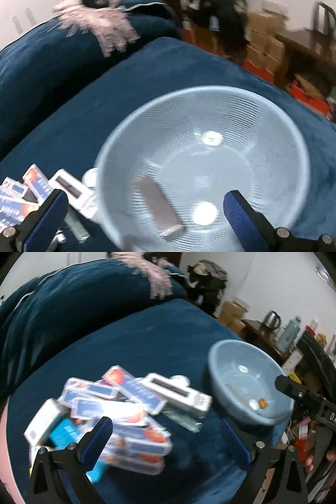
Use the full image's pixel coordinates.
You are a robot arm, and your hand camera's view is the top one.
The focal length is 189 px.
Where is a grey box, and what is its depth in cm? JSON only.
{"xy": [158, 206], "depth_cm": 23.8}
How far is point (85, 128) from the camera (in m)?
0.473
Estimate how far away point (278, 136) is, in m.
0.199
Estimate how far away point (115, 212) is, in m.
0.216
